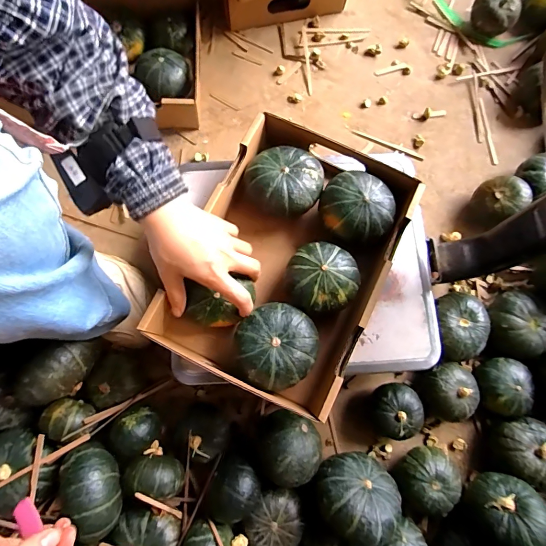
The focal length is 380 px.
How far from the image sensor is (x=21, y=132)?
0.283 m

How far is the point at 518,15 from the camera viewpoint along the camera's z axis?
2.084 ft

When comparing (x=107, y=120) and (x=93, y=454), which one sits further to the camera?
(x=93, y=454)

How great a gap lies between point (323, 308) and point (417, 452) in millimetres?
236

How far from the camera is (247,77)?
0.659 m

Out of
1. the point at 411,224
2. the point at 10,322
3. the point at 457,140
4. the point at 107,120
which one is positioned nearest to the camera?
the point at 10,322

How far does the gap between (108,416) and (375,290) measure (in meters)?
0.368

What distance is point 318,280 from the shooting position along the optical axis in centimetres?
42.2

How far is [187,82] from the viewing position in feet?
2.009

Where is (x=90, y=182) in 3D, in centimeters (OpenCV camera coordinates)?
(-16.9, -8.4, 34.8)

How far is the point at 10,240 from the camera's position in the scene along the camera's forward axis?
0.226 metres

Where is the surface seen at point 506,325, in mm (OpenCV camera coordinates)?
(317, 71, 509)

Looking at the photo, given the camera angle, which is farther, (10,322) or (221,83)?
(221,83)

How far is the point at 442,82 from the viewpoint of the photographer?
2.162 feet

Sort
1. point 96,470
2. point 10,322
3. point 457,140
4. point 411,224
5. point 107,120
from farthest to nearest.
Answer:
point 457,140 → point 411,224 → point 96,470 → point 107,120 → point 10,322

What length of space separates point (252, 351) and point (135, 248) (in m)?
0.293

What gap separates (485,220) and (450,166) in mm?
114

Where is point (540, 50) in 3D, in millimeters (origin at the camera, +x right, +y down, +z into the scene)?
(463, -386, 650)

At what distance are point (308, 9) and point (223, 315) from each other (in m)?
0.587

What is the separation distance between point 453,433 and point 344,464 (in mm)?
176

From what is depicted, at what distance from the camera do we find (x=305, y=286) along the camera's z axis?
0.426 metres

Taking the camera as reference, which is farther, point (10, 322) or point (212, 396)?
point (212, 396)

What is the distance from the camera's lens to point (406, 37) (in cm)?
68.1
